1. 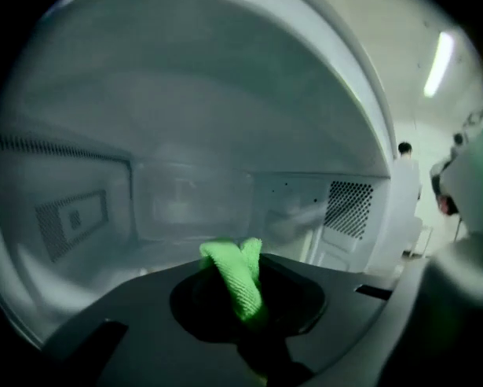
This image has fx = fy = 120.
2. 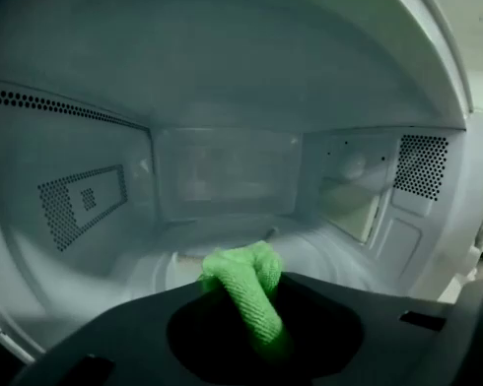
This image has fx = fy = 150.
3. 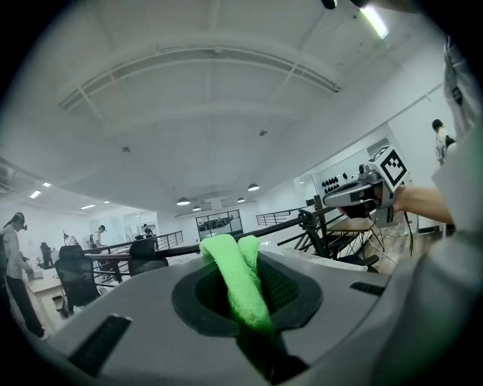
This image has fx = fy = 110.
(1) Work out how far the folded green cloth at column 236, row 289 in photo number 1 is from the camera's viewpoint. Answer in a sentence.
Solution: The camera is separated from the folded green cloth at column 236, row 289 in photo number 1 by 75 millimetres.
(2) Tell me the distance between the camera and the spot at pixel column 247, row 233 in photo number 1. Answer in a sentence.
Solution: The distance between the camera and the spot at pixel column 247, row 233 in photo number 1 comes out to 318 millimetres.
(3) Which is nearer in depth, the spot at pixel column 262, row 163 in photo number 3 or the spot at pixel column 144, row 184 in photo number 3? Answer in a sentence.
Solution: Comparing how far the spot at pixel column 262, row 163 in photo number 3 and the spot at pixel column 144, row 184 in photo number 3 are from the camera, the nearer is the spot at pixel column 144, row 184 in photo number 3.
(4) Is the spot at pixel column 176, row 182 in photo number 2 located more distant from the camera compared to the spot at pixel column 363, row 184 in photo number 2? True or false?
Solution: True.
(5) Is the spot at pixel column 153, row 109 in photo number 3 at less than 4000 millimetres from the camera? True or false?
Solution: True.
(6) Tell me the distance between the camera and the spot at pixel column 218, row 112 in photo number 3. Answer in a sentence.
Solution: Along the camera's viewing axis, the spot at pixel column 218, row 112 in photo number 3 is 2386 millimetres out.
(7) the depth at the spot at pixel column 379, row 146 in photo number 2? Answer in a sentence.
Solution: Relative to the camera, the spot at pixel column 379, row 146 in photo number 2 sits at a depth of 124 millimetres.
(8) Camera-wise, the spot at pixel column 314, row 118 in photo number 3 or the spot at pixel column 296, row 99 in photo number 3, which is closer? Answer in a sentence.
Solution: Measured from the camera, the closer of the spot at pixel column 314, row 118 in photo number 3 and the spot at pixel column 296, row 99 in photo number 3 is the spot at pixel column 296, row 99 in photo number 3.
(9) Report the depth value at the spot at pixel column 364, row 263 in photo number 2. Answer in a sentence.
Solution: The spot at pixel column 364, row 263 in photo number 2 sits 141 millimetres from the camera.
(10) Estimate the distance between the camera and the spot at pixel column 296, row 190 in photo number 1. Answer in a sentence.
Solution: The depth of the spot at pixel column 296, row 190 in photo number 1 is 173 millimetres.
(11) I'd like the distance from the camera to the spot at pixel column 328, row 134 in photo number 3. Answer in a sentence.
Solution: Looking through the camera, the spot at pixel column 328, row 134 in photo number 3 is about 2652 millimetres away.
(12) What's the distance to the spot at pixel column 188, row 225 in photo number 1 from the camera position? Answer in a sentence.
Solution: From where the picture was taken, the spot at pixel column 188, row 225 in photo number 1 is about 263 millimetres away.
